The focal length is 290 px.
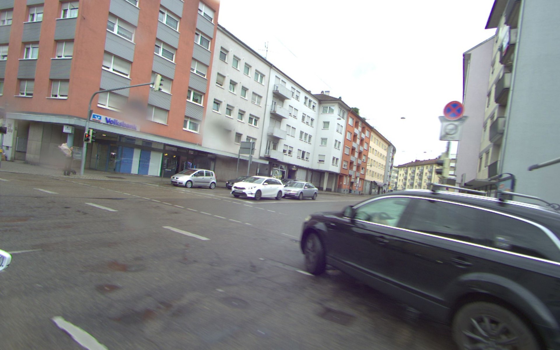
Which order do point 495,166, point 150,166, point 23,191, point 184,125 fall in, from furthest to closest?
point 184,125 → point 150,166 → point 495,166 → point 23,191

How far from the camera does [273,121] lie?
136ft

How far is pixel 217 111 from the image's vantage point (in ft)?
106

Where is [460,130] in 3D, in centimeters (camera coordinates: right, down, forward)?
(557, -158, 895)

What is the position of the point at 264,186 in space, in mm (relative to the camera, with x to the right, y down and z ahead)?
(-1075, 247, 18265)

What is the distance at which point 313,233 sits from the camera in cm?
550

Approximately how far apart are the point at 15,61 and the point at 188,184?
1653 cm

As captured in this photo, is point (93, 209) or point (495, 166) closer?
point (93, 209)

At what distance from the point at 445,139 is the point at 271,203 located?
10.3 metres

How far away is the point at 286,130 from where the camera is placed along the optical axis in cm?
4475

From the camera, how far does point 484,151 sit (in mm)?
24556

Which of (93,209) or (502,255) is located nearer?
(502,255)

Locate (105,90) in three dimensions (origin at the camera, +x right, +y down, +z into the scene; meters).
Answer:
(-11.17, -5.62, 18.29)

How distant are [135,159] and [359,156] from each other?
2009 inches

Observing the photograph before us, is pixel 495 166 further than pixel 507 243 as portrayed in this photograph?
Yes

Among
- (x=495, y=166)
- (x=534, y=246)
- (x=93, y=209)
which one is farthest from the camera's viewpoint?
(x=495, y=166)

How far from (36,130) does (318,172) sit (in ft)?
141

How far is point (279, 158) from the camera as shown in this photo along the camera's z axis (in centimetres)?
4182

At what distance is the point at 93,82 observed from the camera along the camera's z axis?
69.1 feet

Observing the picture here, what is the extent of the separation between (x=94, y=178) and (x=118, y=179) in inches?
60.5

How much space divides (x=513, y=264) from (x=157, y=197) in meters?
12.7

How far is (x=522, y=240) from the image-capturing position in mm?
2702

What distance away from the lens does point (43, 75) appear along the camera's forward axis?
69.5ft
